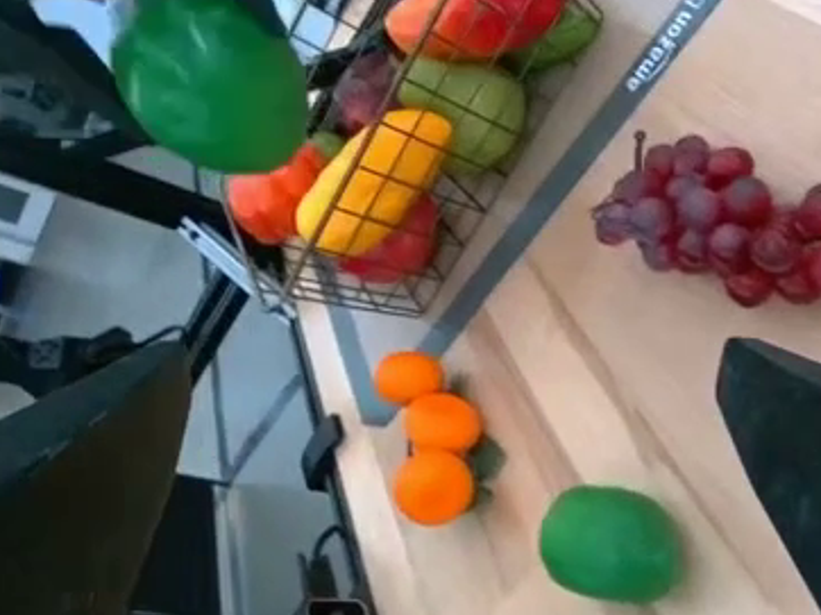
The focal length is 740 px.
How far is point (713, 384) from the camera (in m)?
0.325
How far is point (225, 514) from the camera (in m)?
2.569
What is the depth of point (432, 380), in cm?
45.3
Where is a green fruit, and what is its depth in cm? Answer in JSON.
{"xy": [608, 532], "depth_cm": 30.1}
